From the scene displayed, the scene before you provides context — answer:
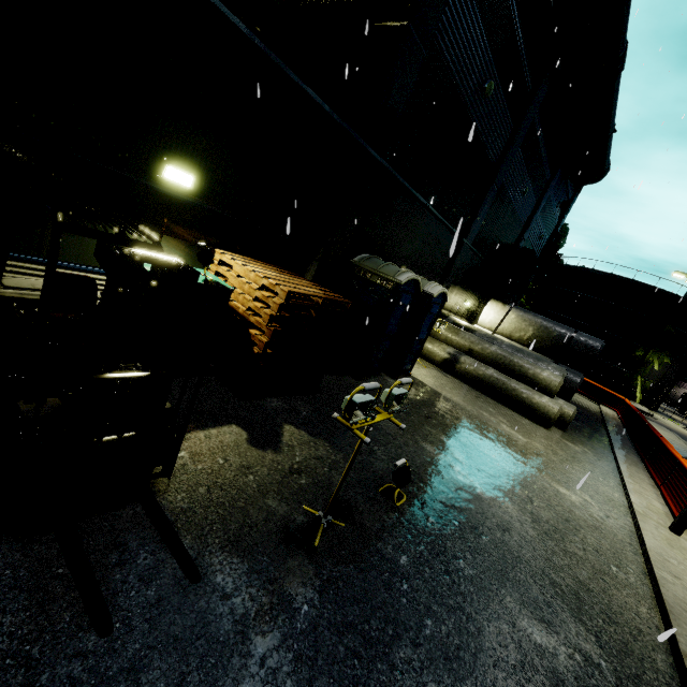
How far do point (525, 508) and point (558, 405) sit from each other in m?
7.18

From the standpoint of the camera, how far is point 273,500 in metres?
3.85

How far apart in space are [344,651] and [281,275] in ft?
17.4

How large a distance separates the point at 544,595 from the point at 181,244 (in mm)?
7449

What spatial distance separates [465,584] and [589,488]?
248 inches

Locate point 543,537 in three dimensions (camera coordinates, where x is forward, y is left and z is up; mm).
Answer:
(5395, -3144, -3043)

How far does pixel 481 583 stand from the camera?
396cm

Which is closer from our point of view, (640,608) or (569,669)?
(569,669)

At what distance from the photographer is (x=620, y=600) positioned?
4.69 metres

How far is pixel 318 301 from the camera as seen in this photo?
6.02m

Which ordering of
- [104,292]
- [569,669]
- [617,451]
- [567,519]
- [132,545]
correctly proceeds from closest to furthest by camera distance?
[104,292]
[132,545]
[569,669]
[567,519]
[617,451]

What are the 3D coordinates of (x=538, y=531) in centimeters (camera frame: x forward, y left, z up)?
(548, -311, -300)

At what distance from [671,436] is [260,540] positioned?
30.5m

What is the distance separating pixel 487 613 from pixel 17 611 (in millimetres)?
4004

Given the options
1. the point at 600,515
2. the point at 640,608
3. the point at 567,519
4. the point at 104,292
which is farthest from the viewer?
the point at 600,515

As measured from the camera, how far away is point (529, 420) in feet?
39.7

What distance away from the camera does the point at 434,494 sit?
208 inches

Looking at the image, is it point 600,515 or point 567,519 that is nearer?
point 567,519

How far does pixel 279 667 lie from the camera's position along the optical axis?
7.98ft

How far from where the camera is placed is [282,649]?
8.33 feet

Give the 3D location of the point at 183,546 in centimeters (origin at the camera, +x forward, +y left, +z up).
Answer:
(287, 134, -170)

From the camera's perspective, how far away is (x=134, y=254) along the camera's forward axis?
2.48 m

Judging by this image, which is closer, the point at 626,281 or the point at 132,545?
the point at 132,545
